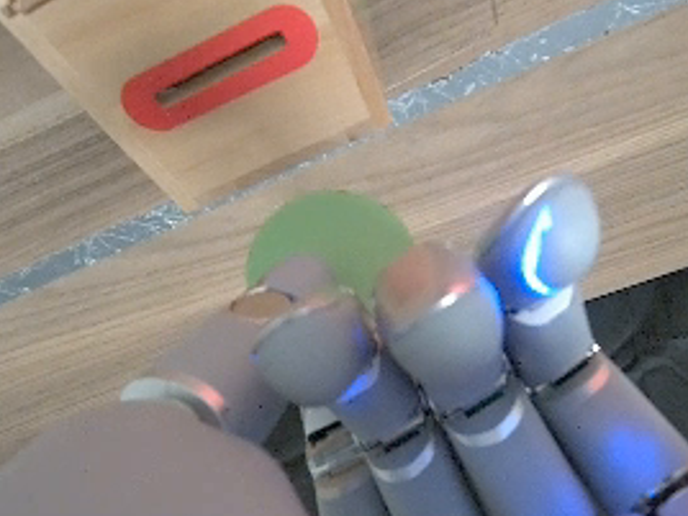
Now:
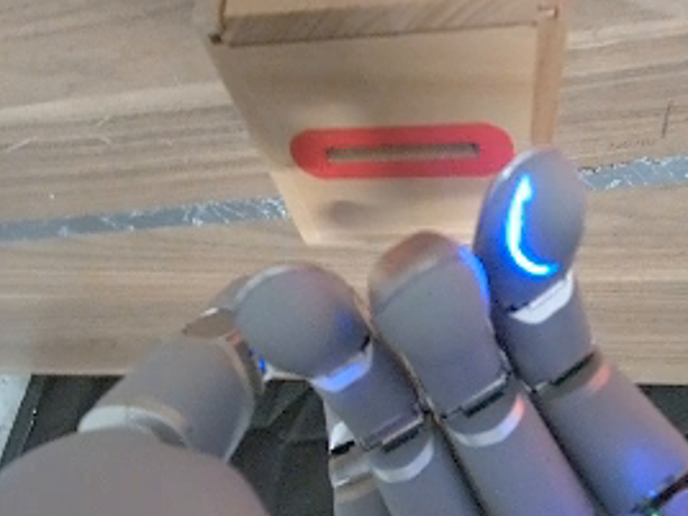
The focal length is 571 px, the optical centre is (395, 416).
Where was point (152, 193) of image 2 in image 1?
[35, 242]
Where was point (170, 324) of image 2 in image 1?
[98, 393]
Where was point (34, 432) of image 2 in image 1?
out of view
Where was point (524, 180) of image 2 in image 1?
moved
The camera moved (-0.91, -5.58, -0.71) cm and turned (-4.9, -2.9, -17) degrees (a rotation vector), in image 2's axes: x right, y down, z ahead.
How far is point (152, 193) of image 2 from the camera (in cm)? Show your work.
Match in image 1: (35, 242)
Lens distortion: small, but non-square pixels can throw off triangulation
Estimated depth: about 34.3 cm
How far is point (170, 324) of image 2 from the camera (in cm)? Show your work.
Match in image 1: (98, 393)
Lens distortion: small, but non-square pixels can throw off triangulation
Estimated depth: about 50.4 cm
